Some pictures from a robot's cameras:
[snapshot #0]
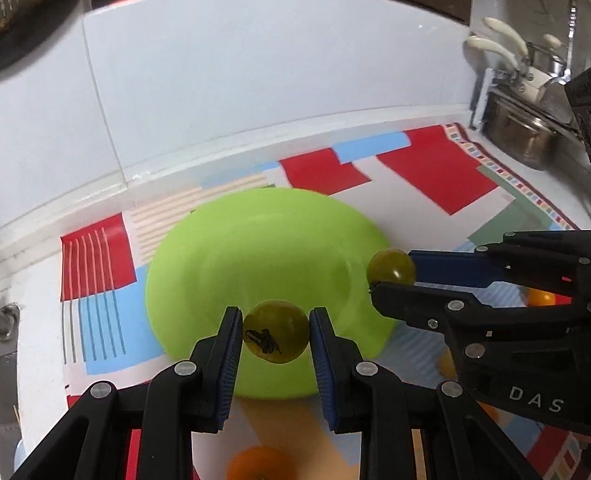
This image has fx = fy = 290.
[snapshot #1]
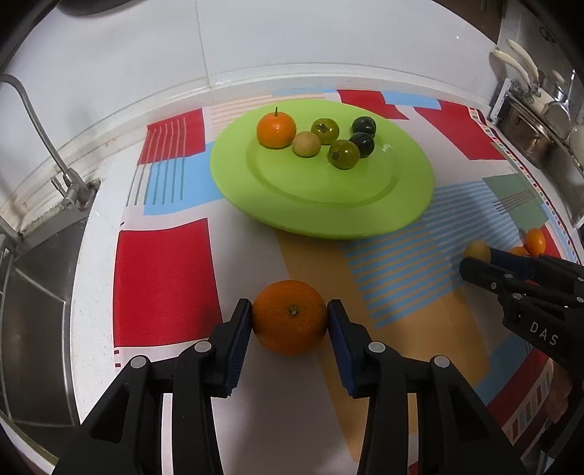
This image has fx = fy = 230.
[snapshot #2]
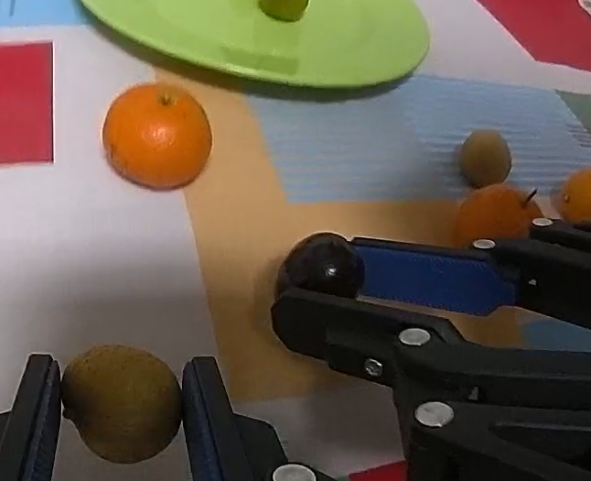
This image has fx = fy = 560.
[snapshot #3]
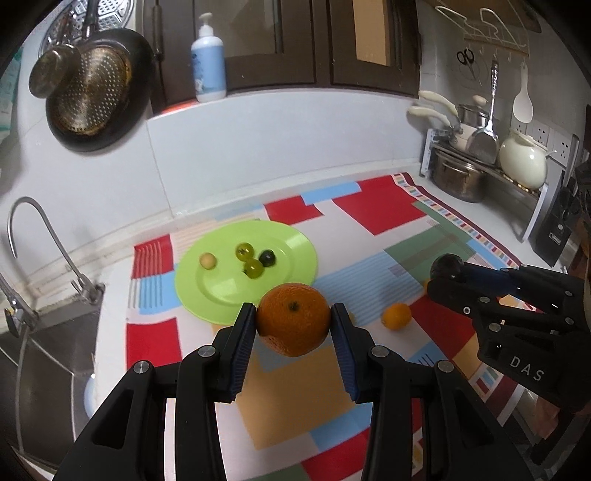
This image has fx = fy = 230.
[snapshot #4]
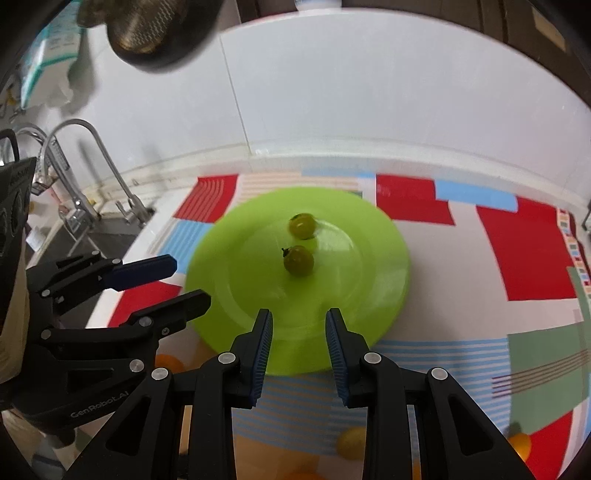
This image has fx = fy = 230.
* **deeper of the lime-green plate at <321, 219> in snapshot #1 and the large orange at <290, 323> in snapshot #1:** The lime-green plate
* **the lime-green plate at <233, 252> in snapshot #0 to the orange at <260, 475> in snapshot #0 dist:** 8 in
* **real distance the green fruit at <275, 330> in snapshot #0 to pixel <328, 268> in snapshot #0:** 6 in
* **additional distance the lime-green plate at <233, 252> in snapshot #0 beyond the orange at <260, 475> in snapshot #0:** 6 in
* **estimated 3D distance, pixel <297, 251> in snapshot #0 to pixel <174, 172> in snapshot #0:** 7 in
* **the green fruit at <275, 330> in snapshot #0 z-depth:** 4 in
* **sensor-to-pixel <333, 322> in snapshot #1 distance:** 4 in
